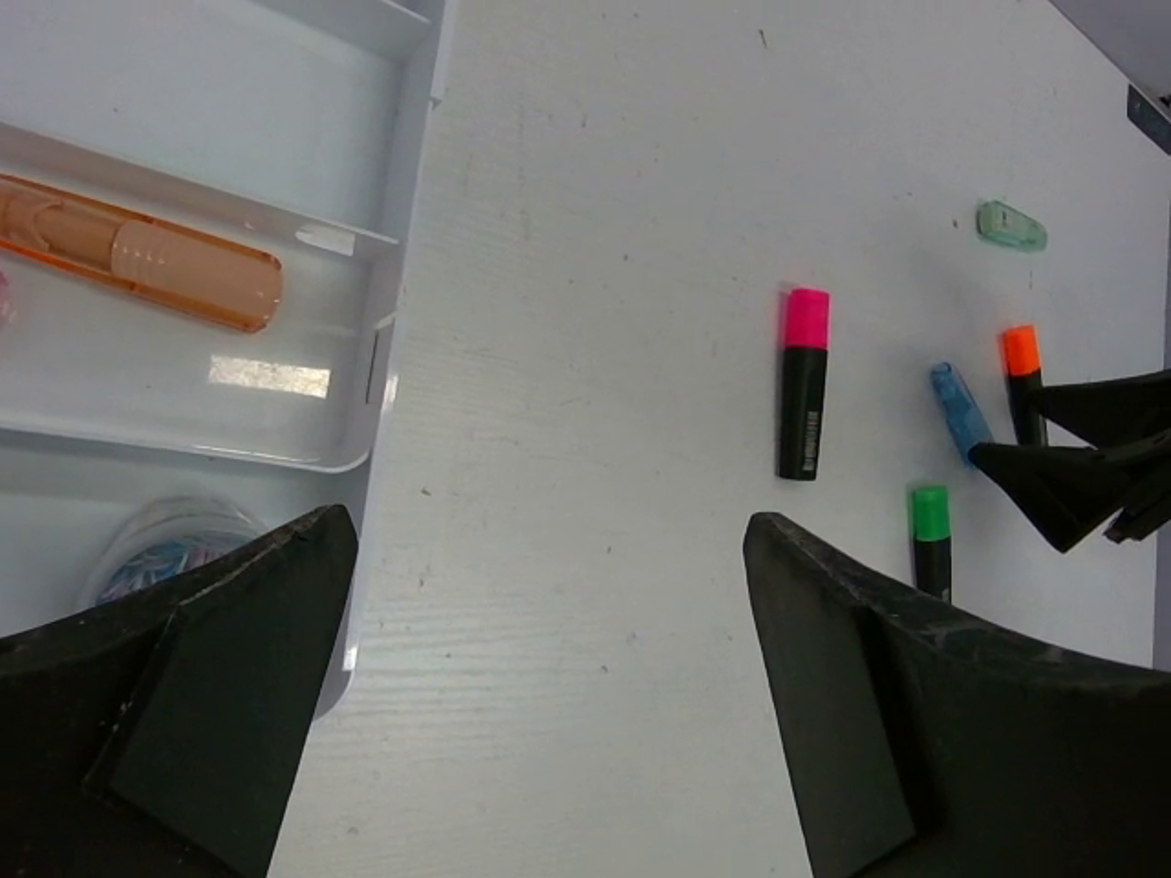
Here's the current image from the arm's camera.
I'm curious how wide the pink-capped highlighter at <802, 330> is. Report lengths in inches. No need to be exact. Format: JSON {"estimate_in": 1}
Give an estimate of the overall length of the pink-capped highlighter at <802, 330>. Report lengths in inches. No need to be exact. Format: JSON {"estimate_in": 4}
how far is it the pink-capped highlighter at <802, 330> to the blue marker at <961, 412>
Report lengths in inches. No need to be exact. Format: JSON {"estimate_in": 7}
